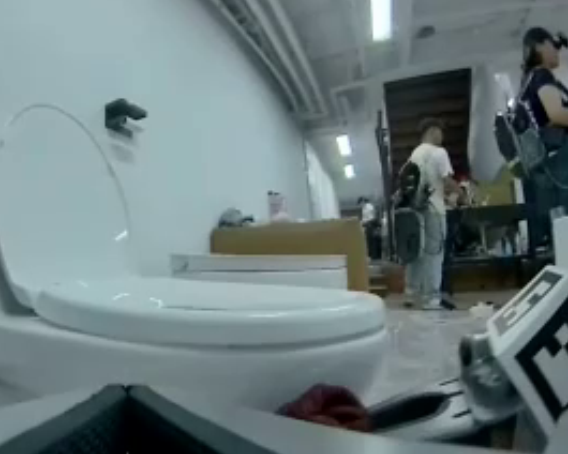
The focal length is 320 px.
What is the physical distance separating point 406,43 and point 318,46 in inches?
40.82

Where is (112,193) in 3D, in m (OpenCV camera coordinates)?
(-0.385, -0.081, 0.675)

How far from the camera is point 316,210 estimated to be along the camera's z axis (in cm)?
603.7

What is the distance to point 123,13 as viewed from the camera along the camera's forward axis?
4.193ft

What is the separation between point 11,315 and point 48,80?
89.7 cm

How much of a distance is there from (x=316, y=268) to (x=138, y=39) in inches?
53.03

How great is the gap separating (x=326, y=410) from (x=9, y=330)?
388 millimetres

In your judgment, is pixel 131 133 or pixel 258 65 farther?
pixel 258 65

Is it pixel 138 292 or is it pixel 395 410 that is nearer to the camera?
pixel 395 410

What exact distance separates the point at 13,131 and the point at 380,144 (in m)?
5.67

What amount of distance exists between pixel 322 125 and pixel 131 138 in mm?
4924

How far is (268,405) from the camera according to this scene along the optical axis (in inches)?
10.94

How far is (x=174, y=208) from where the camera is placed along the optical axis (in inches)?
61.67

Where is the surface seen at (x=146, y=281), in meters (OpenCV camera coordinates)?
(-0.262, 0.111, 0.599)

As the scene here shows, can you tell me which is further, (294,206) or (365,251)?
(294,206)

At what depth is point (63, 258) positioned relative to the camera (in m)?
0.48

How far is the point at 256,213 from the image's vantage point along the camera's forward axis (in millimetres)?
2824

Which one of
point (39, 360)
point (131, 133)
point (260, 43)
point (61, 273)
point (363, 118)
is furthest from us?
point (363, 118)

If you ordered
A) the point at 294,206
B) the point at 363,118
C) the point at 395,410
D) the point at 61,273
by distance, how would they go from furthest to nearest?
the point at 363,118 > the point at 294,206 > the point at 61,273 > the point at 395,410

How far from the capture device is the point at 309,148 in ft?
19.79

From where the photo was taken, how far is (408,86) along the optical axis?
14.991 feet

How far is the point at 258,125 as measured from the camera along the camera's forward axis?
10.358ft

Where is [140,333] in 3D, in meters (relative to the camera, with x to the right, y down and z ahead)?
(-0.127, 0.102, 0.276)
